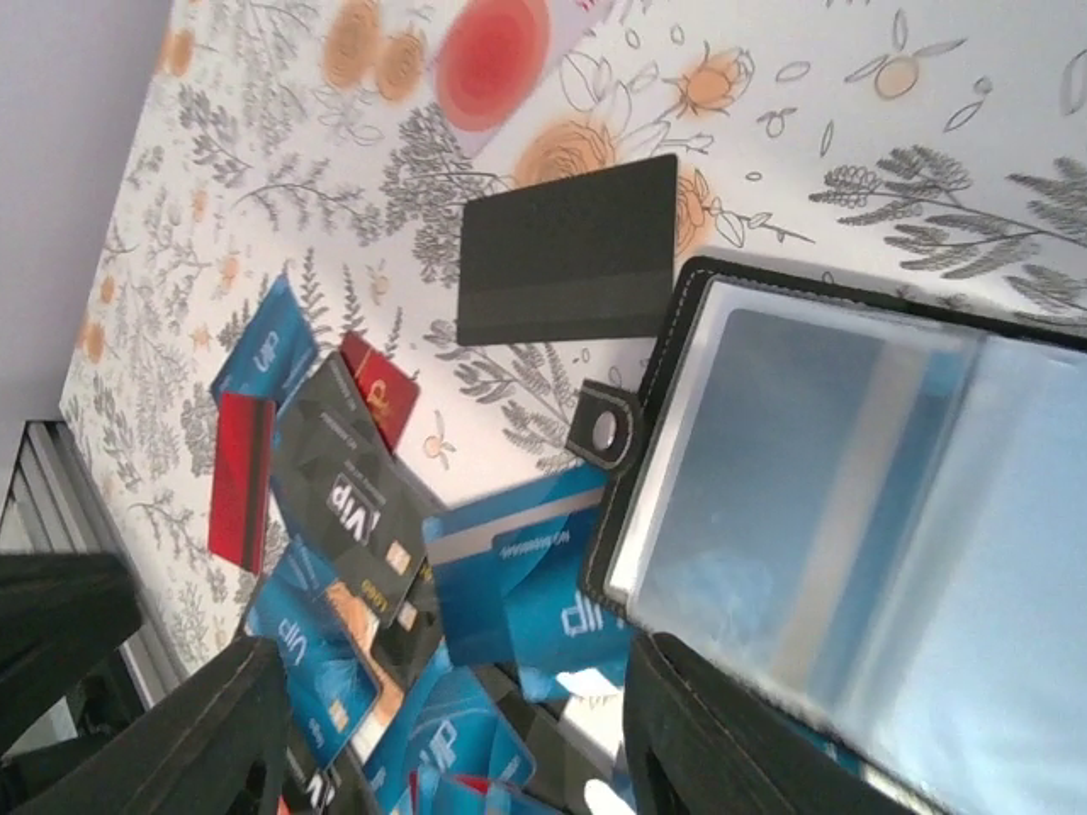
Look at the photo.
**Question:** Is the blue VIP card near (274, 355) closer to the image's left edge than to its right edge?
**Answer:** yes

**Question:** Wedging a spacer between the black card near (569, 241) and the blue VIP card near (274, 355), should it be placed just left or right of the blue VIP card near (274, 355) in the image?
**Answer:** right

**Question:** Which side border of the image, left or right, has more space between it and the red credit card near (243, 411)?
**Answer:** right

**Question:** When pixel columns are numbered from the right, which object has the smaller column index, the red credit card near (243, 411) or the black card near (569, 241)?
**Answer:** the black card

**Question:** Treating the picture as a map oriented with north at the top, which is further south: the red credit card near (243, 411) or the black card near (569, 241)?
**Answer:** the red credit card

